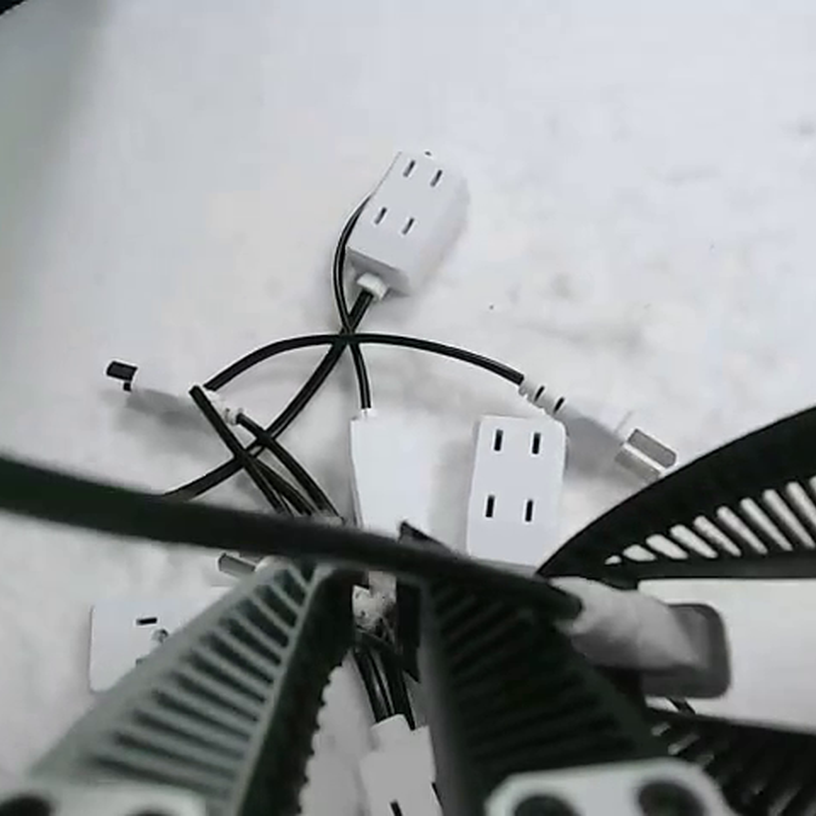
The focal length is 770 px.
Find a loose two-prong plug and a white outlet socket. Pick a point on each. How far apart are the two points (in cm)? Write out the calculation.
Loose two-prong plug: at (628, 444), depth ≈ 25.5 cm
White outlet socket: at (515, 490), depth ≈ 24.9 cm
Difference across the image ≈ 4.1 cm
Depth difference = 25.5 − 24.9 = 0.6 cm
Straight-line distance = √(difference across the image² + depth difference²) = √(4.1² + 0.6²) = 4.1 cm
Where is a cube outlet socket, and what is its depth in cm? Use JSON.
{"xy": [403, 221], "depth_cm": 28.3}
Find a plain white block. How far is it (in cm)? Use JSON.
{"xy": [393, 468], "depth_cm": 25.7}
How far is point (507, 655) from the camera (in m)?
0.099
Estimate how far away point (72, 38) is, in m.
0.383
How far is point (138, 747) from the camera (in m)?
0.082
